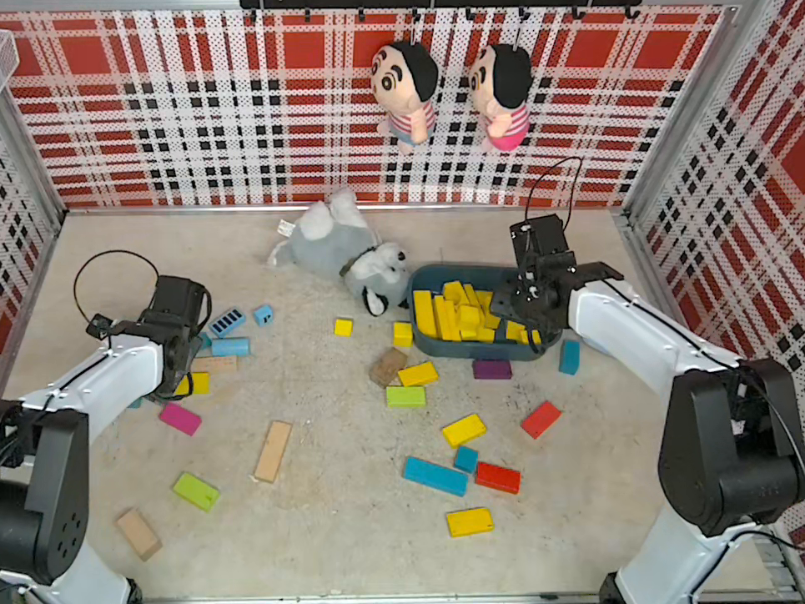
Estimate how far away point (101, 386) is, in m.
0.555
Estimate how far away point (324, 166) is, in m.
1.228
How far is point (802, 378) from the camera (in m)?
0.854
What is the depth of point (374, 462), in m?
0.906
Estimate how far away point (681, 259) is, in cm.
113.5
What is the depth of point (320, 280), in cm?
112.3
